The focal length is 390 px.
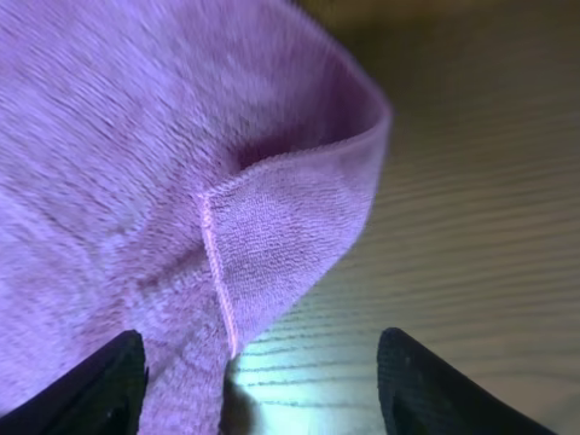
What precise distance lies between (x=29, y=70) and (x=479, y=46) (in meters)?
0.211

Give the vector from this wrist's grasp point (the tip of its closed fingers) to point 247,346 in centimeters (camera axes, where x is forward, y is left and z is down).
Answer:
(10.4, 1.4, 3.1)

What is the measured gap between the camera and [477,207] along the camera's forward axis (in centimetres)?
18.4

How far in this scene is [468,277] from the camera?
7.42 inches

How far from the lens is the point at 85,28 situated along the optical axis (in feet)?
0.591

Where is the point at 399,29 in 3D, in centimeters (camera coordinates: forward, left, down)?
(17.5, -4.7, -8.2)

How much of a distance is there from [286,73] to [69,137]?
11.2cm

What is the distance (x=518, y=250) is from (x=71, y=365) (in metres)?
0.232

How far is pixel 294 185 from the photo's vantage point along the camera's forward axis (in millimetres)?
159

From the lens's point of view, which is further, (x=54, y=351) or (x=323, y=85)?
(x=54, y=351)

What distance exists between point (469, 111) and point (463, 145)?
0.048 ft

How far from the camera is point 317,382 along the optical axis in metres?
0.200

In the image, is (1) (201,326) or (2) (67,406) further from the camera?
(1) (201,326)

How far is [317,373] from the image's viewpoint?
199 millimetres

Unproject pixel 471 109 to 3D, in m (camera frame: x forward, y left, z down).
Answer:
(0.178, -0.079, -0.047)

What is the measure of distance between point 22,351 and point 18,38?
16.6 centimetres

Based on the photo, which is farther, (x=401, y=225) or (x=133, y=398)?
(x=401, y=225)

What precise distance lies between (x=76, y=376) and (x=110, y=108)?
15.1cm

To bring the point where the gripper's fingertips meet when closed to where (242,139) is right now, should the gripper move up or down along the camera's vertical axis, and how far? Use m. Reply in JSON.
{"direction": "up", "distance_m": 0.071}

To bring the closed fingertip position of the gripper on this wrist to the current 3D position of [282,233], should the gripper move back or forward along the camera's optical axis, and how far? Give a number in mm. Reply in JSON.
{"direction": "forward", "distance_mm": 69}

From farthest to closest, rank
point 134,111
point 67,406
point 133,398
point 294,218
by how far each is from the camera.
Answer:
point 134,111 → point 294,218 → point 133,398 → point 67,406

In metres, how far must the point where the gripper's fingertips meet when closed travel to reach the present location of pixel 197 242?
0.101

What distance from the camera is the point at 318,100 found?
17.8cm

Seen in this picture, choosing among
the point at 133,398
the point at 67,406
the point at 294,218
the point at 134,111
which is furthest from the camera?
the point at 134,111

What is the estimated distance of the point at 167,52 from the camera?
0.178 metres

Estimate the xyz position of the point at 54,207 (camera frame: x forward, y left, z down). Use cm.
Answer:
(19.2, 12.1, -0.5)

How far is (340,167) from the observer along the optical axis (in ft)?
0.537
